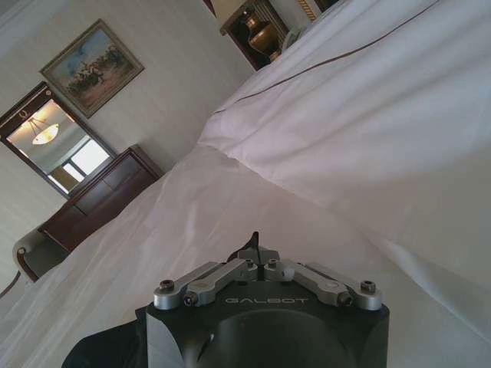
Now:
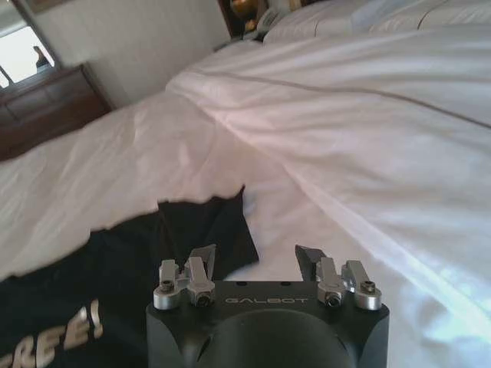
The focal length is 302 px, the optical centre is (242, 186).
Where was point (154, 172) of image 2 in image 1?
[155, 260]
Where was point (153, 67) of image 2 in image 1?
[196, 131]
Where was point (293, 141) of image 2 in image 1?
[348, 153]
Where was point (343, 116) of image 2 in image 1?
[467, 45]
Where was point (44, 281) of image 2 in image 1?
out of view
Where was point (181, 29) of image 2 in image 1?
[214, 87]
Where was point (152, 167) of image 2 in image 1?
[155, 251]
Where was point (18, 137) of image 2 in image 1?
[90, 230]
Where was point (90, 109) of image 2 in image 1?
[146, 186]
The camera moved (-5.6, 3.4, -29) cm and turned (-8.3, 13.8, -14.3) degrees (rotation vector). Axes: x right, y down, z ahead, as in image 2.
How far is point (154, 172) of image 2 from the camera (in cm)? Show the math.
In image 1: (155, 260)
Lens distortion: small
Corrected for the turn = (155, 260) rotated by (8.3, -13.8, 14.3) degrees = (60, 186)
Disparity in x = 60 − 154 = -94 px
Pixels from centre = 60 − 242 = -182 px
Depth = (focal length × move right − pixels from centre × move ahead) / disparity = (302 × (-5.6) − (-182) × (-29)) / (-94) = (-1691.2 − 5278) / (-94) = -6969.2 / (-94) = 74.1 cm
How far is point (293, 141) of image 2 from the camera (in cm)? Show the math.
In image 1: (348, 153)
Lens distortion: small
Corrected for the turn = (348, 153) rotated by (8.3, -13.8, 14.3) degrees = (283, 129)
Disparity in y = 129 − 141 = -12 px
Pixels from centre = 129 − 186 = -57 px
Depth = (focal length × move down − pixels from centre × move ahead) / disparity = (302 × 3.4 − (-57) × (-29)) / (-12) = (1026.8 − 1653) / (-12) = -626.2 / (-12) = 52.2 cm
